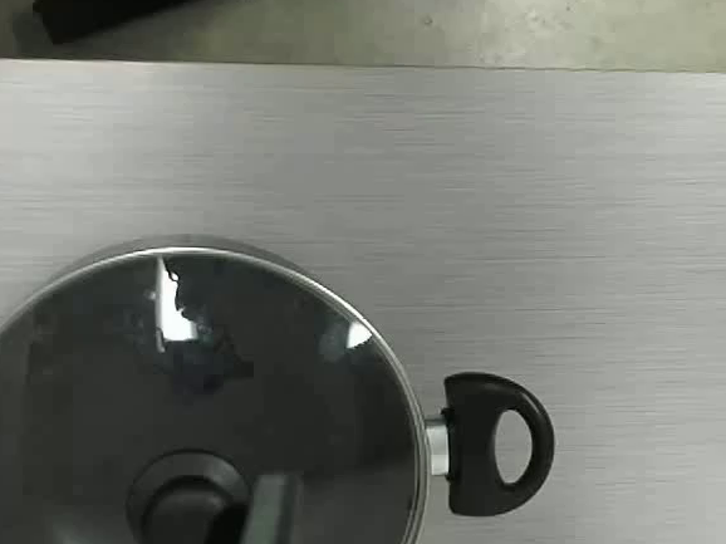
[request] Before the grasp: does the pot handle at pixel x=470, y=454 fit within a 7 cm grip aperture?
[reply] yes
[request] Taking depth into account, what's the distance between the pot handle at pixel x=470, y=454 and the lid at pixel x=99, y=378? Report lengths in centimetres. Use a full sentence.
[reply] Going straight from the pot handle at pixel x=470, y=454 to the lid at pixel x=99, y=378 covers 19.4 cm.
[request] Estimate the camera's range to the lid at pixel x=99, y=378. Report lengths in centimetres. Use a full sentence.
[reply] The camera is separated from the lid at pixel x=99, y=378 by 47.1 cm.
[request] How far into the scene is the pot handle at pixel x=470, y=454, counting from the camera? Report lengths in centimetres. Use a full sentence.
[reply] The pot handle at pixel x=470, y=454 is at a depth of 47.7 cm.
